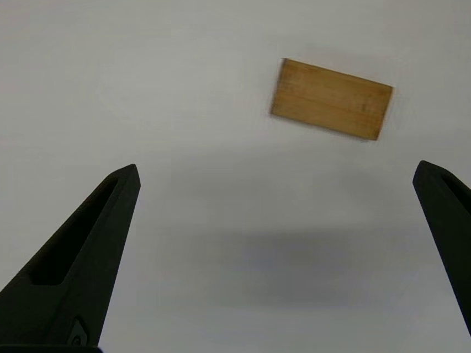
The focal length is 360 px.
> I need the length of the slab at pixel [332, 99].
6.5 cm
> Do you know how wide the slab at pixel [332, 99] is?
3.2 cm
